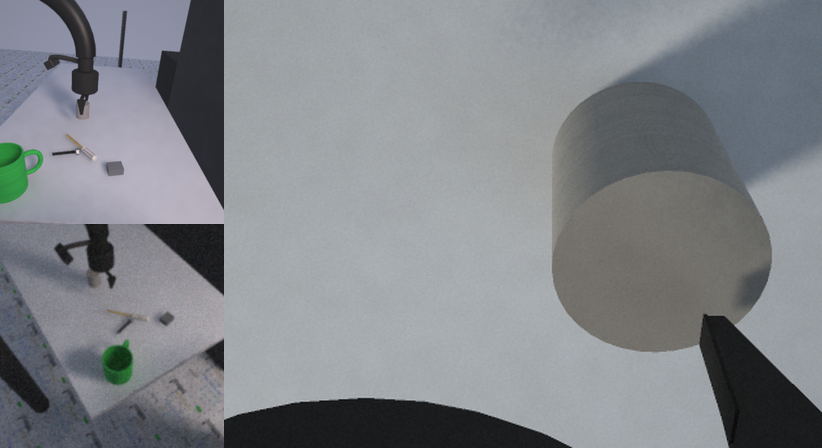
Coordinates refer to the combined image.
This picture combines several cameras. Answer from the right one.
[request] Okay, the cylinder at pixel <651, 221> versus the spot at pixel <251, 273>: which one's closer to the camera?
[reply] cylinder at pixel <651, 221>
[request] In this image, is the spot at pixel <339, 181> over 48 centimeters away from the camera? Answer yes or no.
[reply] no
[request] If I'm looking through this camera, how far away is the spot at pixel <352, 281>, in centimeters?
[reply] 21.1
